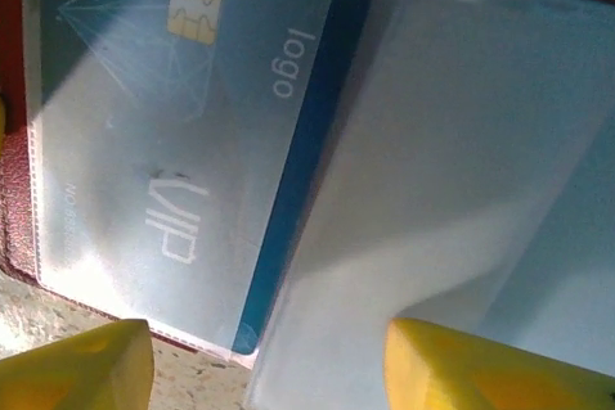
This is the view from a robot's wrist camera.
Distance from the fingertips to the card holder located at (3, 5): 8.1 centimeters.
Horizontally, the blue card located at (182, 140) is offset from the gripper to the left.
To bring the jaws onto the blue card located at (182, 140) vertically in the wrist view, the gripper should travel 3.3 centimeters up.
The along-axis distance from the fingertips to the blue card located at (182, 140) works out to 1.9 centimeters.
